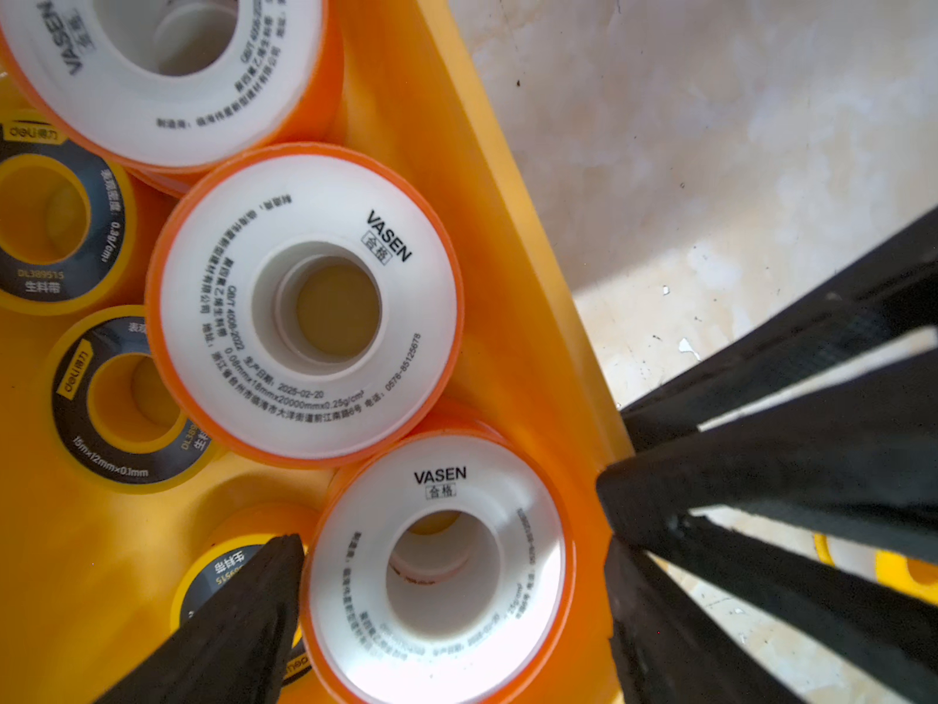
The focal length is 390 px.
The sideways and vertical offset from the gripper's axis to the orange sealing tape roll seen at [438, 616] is 0.1 inches to the left and 0.7 inches down.
